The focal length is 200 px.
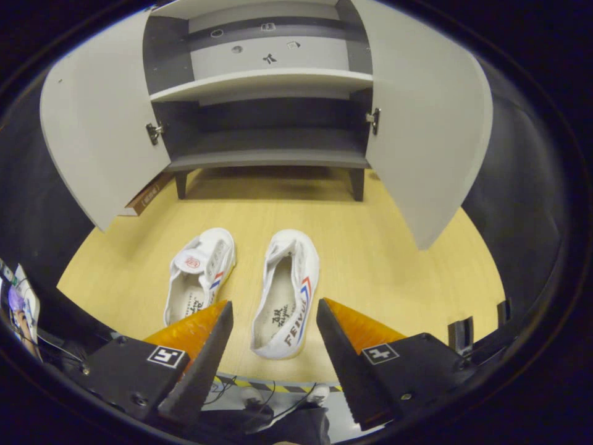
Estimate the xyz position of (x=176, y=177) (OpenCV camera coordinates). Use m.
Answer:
(-0.306, -0.135, 0.431)

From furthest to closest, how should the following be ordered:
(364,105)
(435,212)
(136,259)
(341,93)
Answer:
(341,93) > (364,105) > (136,259) > (435,212)

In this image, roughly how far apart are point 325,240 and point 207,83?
1.371 feet

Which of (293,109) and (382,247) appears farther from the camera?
(293,109)

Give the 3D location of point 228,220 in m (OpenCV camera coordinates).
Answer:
(-0.148, -0.004, 0.417)

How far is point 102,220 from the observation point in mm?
207

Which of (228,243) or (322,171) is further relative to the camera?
(322,171)

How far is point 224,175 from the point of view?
570 millimetres

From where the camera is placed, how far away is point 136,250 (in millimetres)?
337

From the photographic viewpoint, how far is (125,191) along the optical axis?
10.15 inches

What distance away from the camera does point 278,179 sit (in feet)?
1.79

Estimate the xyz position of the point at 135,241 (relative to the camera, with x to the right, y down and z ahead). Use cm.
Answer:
(-38.1, 5.1, 35.6)

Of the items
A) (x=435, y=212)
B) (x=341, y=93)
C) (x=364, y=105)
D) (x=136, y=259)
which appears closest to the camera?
(x=435, y=212)

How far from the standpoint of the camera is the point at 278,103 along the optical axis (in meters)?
0.53

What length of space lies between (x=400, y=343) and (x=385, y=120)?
0.34 m

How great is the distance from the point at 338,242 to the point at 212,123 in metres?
0.59

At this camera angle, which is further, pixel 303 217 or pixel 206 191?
pixel 206 191

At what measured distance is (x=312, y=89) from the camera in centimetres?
46.8

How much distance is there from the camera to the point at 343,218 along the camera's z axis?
16.85 inches

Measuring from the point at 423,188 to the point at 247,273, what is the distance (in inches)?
12.08

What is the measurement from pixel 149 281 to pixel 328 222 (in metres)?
0.39

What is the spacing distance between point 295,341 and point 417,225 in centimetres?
21.9

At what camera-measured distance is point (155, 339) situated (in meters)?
0.07
